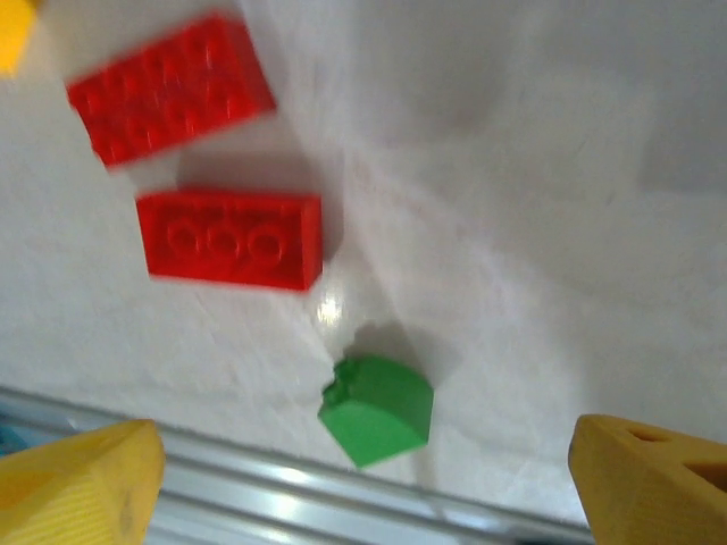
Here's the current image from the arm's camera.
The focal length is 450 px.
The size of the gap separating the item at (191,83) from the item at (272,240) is 1.2 centimetres.
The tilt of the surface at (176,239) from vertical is 78 degrees.
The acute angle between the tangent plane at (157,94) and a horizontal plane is 1 degree.
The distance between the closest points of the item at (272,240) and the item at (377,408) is 3.7 centimetres.
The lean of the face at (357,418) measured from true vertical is 89 degrees.
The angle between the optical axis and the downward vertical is 25 degrees.
